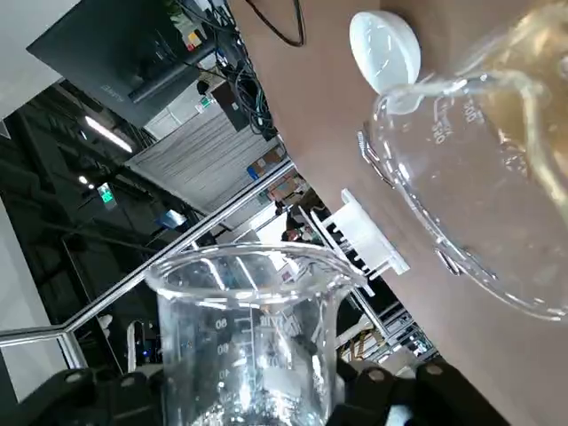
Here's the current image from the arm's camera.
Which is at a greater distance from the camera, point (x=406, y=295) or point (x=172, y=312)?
Point (x=406, y=295).

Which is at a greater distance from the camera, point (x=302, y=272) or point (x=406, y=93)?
Point (x=302, y=272).

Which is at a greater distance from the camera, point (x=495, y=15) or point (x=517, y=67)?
Point (x=495, y=15).

